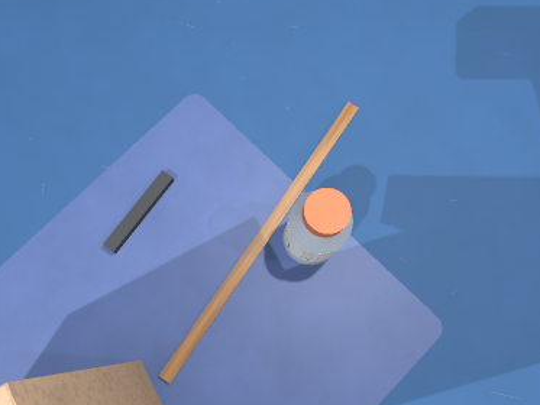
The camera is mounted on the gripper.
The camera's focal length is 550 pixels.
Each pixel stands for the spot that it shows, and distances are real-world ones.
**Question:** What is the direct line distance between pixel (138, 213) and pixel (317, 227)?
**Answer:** 158 mm

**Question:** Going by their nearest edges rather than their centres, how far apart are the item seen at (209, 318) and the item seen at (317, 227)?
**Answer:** 5 mm

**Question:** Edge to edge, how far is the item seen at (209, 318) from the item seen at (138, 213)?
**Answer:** 81 mm

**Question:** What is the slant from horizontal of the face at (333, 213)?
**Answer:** 0 degrees

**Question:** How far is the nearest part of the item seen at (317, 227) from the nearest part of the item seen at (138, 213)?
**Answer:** 98 mm

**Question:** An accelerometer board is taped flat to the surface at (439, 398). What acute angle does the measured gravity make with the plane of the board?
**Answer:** 90 degrees

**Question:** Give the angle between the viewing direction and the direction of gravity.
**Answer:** 15 degrees

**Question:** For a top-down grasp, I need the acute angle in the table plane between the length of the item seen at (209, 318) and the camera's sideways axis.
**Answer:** 56 degrees

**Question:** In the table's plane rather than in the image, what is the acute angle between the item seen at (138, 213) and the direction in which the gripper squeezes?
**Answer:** 54 degrees

